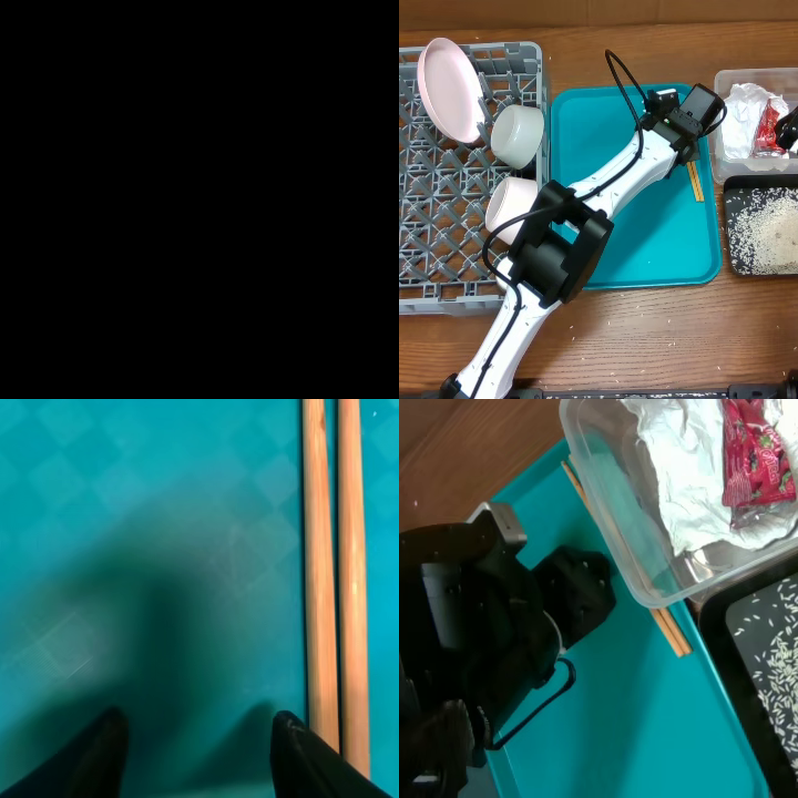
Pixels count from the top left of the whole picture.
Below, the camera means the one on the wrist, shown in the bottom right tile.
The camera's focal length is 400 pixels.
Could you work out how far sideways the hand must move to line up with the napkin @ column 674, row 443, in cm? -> right: 1.2 cm
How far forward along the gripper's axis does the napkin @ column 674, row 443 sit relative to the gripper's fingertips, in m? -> ~0.298 m
